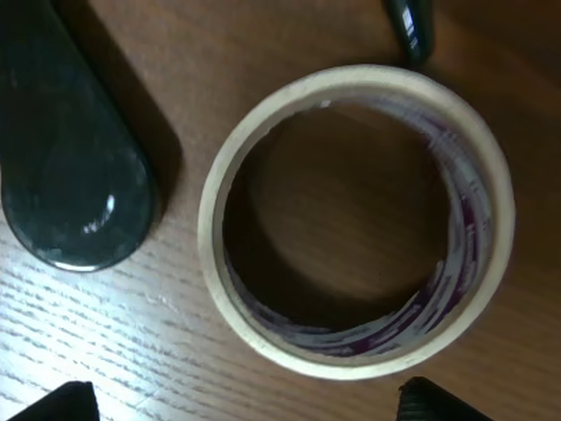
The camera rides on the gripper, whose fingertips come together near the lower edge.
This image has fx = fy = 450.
**Distance from the jaw tips to the tape roll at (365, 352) along the approach axis? Give it in inches.**
1.7

**Which side would I find the tape roll on relative to my fingers, left or right?**
right

